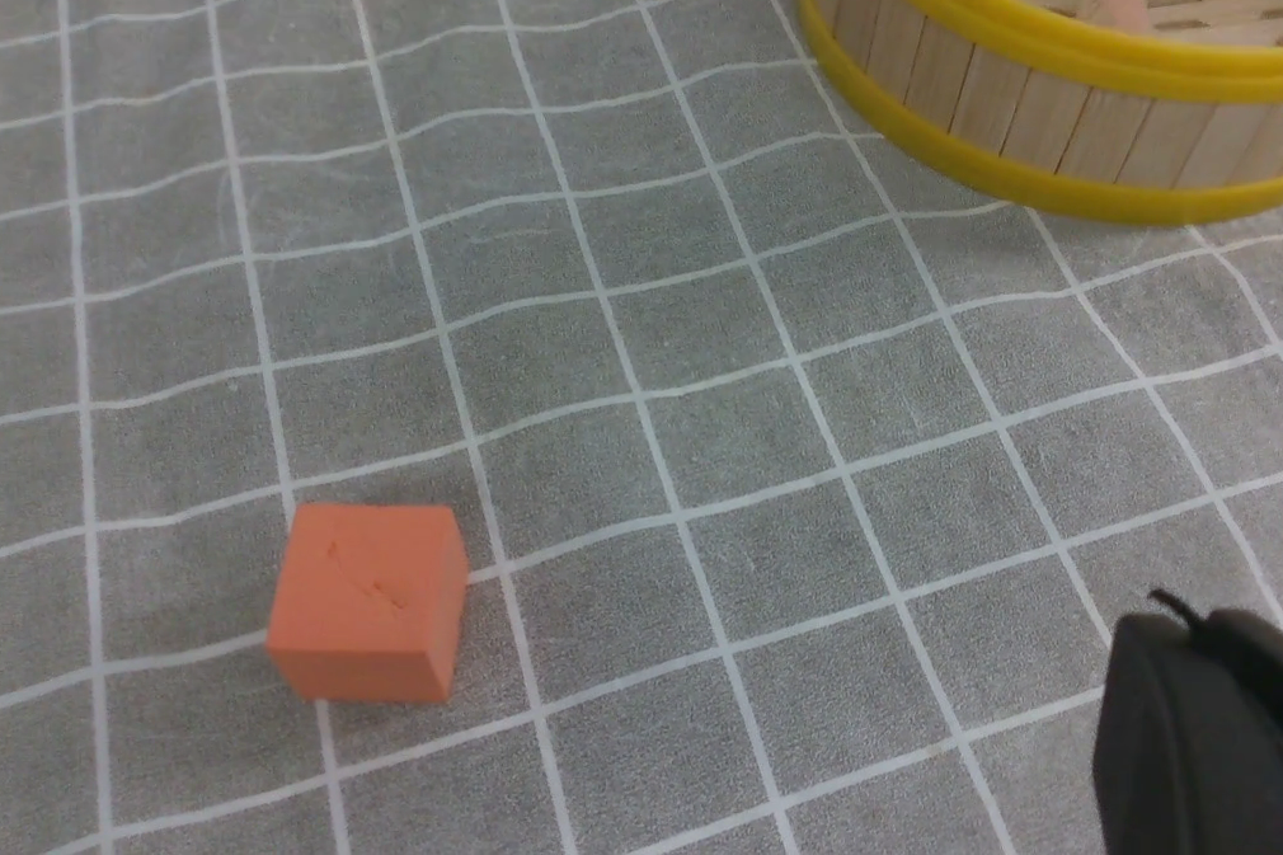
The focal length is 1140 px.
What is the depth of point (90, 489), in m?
0.299
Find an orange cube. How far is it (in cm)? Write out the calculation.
Pixel: (375, 564)
Edges: (364, 700), (370, 506)
Size in pixels = √((370 - 364)² + (700 - 506)²) = 194 px
Physical size ≈ 4.6 cm
Distance = focal length · physical size / size in pixels = 1140 · 4.6 / 194 = 27.0 cm
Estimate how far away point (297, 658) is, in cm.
25.1
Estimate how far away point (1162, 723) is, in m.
0.096
